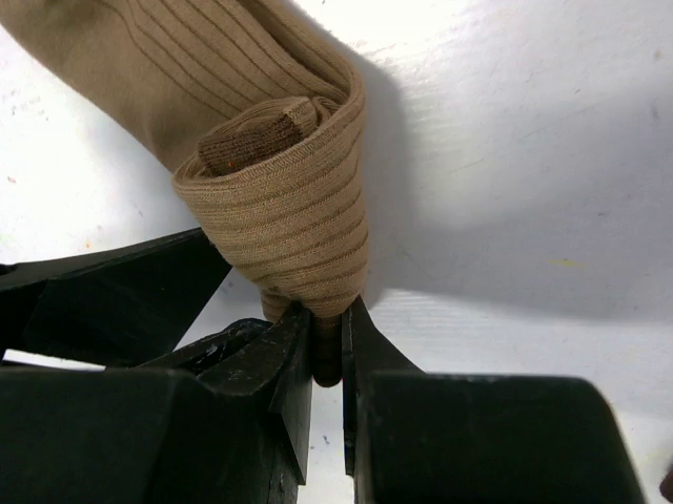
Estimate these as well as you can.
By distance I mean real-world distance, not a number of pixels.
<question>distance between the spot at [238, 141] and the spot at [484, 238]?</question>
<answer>8 centimeters</answer>
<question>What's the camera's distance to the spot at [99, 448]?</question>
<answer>3 centimeters</answer>
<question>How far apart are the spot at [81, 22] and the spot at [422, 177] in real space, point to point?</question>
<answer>13 centimeters</answer>
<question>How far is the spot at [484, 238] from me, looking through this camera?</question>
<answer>13 centimeters</answer>
